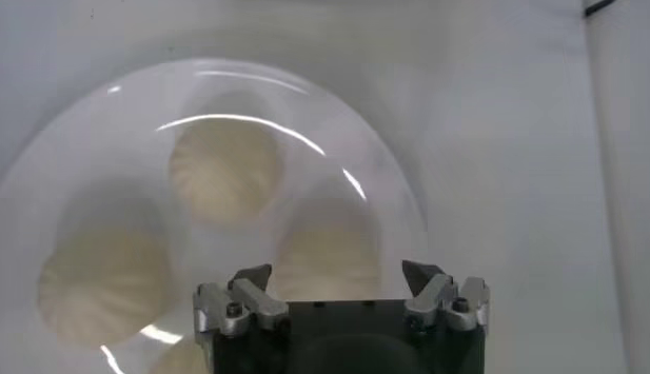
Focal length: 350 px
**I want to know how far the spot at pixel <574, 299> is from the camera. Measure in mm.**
~299 millimetres

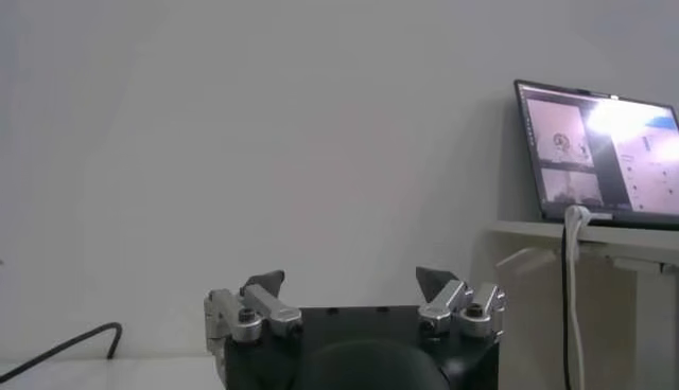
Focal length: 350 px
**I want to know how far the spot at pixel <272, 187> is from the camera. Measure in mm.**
~548 millimetres

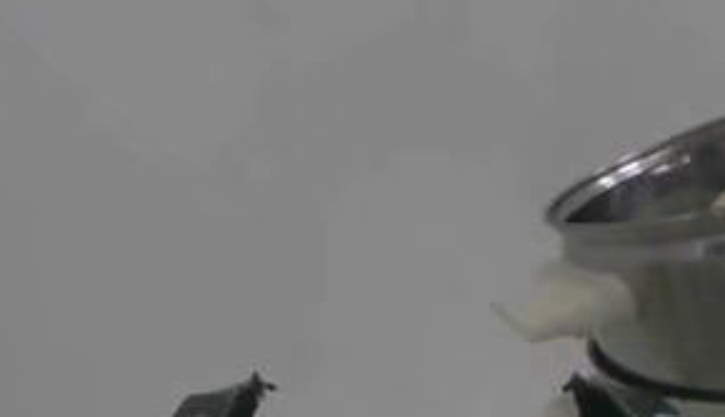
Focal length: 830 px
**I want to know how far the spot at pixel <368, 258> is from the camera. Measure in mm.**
~669 millimetres

